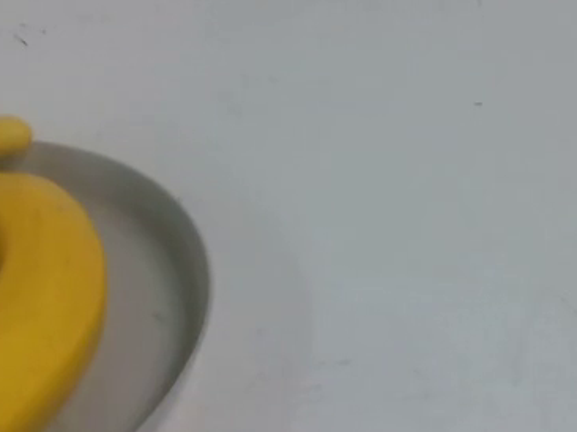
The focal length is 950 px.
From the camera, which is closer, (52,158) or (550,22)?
(52,158)

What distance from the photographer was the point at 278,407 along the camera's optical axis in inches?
11.62

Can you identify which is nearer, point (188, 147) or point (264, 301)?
point (264, 301)

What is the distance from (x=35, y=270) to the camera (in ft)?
0.924

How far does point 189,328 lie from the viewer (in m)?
0.317

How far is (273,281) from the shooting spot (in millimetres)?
340

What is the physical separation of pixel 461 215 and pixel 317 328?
0.083m

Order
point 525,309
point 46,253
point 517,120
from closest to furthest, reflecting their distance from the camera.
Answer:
1. point 46,253
2. point 525,309
3. point 517,120

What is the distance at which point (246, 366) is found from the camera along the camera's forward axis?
309mm

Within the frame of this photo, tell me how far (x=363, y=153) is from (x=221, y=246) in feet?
0.266

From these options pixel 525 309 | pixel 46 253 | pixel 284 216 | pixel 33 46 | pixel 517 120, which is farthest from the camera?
pixel 33 46

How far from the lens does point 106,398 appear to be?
0.970 ft

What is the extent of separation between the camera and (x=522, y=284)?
0.337 meters

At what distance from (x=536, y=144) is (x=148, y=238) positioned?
170 millimetres

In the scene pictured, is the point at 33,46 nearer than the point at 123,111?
No

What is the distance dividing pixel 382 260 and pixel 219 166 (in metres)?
0.087

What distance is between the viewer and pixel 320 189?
0.382 metres

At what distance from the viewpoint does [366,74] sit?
1.478 ft

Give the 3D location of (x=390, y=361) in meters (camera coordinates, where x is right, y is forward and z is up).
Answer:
(0.033, 0.309, -0.048)

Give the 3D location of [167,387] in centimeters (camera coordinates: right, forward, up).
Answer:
(-3.8, 29.9, -5.4)

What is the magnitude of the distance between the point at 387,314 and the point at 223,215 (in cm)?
8.1

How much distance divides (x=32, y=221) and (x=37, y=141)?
0.351 ft

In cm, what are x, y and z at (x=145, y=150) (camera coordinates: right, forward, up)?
(-6.0, 40.5, 2.7)
